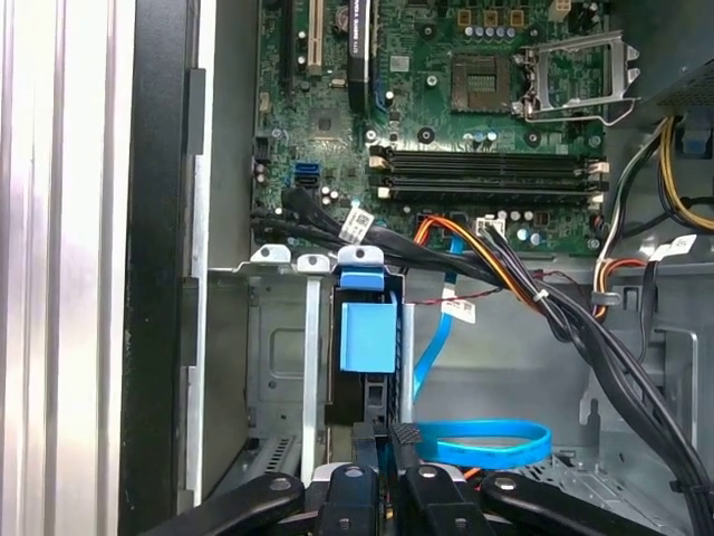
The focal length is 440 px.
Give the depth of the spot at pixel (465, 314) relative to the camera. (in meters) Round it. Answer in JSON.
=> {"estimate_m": 0.26}
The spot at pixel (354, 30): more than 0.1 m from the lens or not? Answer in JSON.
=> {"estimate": true}
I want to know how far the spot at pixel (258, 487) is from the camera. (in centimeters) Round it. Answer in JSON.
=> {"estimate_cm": 11}
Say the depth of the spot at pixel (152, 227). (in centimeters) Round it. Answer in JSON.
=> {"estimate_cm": 15}
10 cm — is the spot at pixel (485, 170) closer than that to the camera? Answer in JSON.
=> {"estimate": false}
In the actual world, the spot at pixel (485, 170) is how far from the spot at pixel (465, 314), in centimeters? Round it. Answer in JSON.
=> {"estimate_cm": 11}
